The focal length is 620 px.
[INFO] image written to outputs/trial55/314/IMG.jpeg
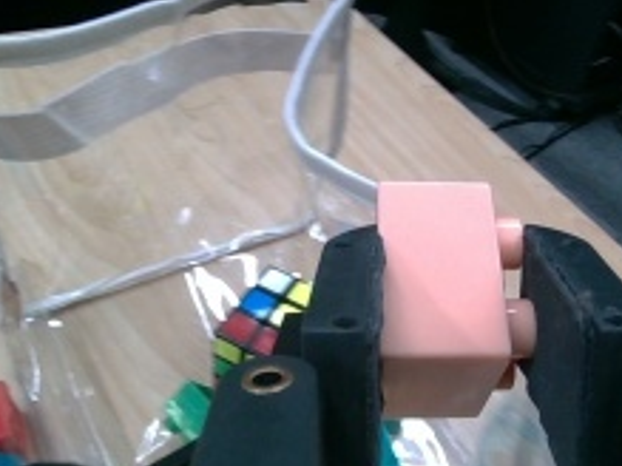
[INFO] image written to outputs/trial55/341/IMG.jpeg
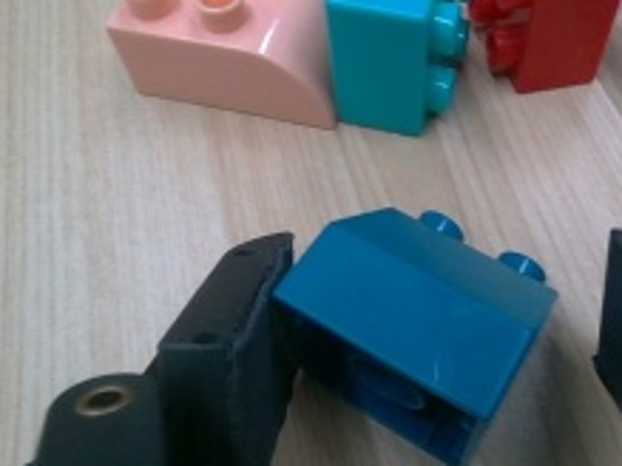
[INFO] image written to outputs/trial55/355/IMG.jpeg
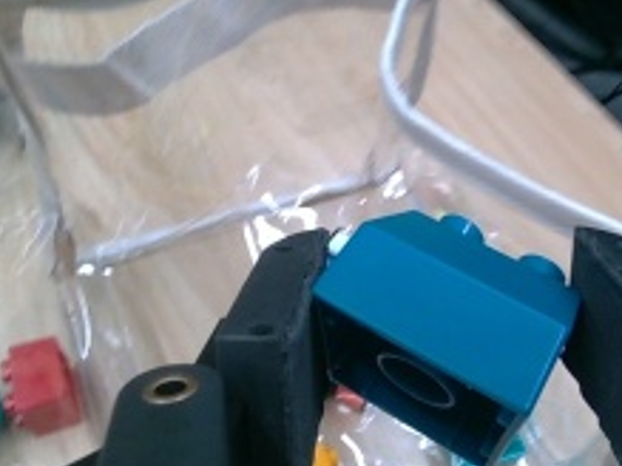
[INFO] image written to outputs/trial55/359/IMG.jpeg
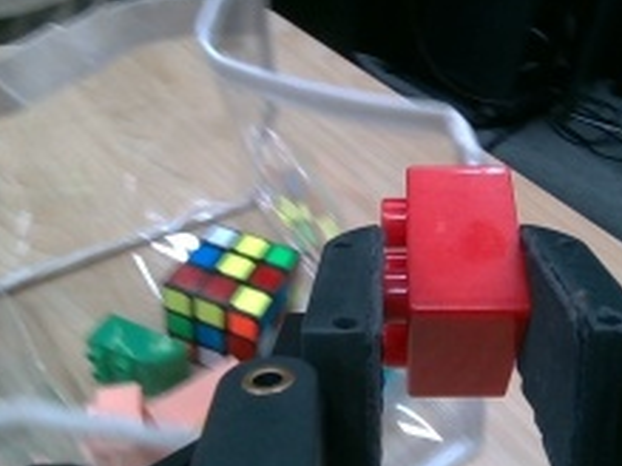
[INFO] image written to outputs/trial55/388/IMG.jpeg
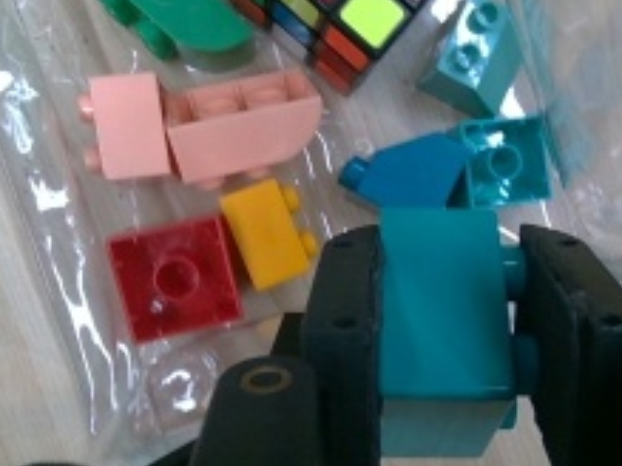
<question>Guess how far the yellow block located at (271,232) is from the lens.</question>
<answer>19.8 cm</answer>
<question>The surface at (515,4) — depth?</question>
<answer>23.6 cm</answer>
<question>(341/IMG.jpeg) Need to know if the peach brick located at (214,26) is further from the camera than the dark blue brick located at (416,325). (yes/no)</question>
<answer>yes</answer>
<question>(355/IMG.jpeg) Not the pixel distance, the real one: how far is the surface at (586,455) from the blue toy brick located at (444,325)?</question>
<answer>27.9 cm</answer>
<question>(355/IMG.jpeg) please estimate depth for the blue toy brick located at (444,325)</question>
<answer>8.1 cm</answer>
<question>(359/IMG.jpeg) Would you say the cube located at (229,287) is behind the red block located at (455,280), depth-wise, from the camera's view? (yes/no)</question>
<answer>yes</answer>
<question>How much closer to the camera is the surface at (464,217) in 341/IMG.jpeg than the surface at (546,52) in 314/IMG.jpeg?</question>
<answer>151.9 cm</answer>
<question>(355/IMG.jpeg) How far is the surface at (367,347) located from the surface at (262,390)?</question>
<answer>2.3 cm</answer>
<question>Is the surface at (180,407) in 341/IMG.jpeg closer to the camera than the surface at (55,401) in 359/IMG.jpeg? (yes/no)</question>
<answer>yes</answer>
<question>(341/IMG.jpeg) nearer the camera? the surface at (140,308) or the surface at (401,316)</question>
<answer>the surface at (401,316)</answer>
